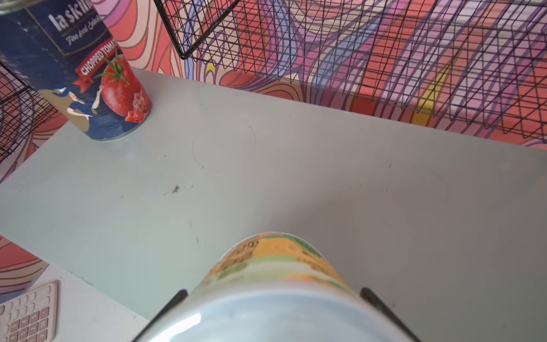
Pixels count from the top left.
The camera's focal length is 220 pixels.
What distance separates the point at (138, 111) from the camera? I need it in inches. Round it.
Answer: The depth is 9 in.
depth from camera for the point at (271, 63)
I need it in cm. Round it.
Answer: Looks like 43 cm.
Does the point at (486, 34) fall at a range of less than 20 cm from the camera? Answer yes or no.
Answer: no
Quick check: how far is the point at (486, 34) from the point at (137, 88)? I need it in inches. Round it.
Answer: approx 16 in
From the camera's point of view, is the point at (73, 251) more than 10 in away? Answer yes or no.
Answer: no
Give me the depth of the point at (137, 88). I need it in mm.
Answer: Estimated at 215 mm.
